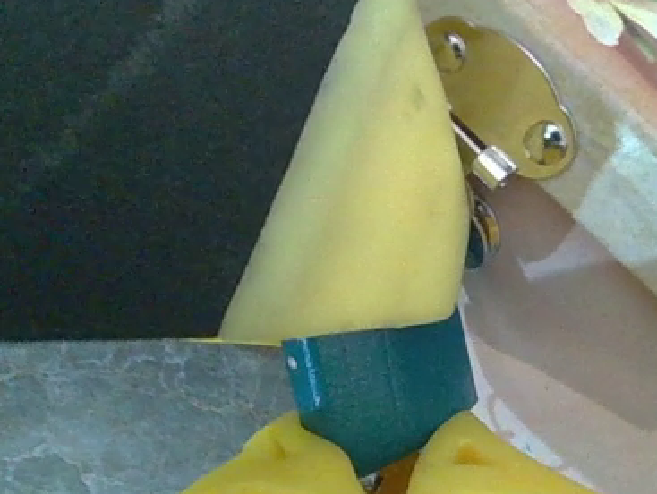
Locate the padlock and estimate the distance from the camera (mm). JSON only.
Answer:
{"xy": [376, 385], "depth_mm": 86}

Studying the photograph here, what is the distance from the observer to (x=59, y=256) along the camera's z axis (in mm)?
48

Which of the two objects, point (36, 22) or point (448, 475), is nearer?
point (36, 22)

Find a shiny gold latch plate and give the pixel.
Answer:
(505, 104)

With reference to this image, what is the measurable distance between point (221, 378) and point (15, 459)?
56mm

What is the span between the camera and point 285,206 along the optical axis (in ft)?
0.184

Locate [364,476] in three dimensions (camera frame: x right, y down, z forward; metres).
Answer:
(0.004, 0.027, 0.083)

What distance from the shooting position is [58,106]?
47 mm

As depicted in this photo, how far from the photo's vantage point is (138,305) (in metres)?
0.051

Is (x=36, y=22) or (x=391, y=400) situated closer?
(x=36, y=22)

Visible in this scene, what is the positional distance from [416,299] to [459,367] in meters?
0.025

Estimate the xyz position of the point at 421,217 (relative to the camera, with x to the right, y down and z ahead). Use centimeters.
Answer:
(1.0, -0.3, 7.0)

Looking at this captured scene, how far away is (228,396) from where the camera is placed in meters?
0.206

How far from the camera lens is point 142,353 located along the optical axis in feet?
0.681

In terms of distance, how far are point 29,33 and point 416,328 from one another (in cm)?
5.8

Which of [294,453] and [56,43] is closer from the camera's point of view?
[56,43]

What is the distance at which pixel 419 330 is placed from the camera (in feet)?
0.293

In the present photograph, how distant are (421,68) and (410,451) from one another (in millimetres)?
46

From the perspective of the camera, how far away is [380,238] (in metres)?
0.066
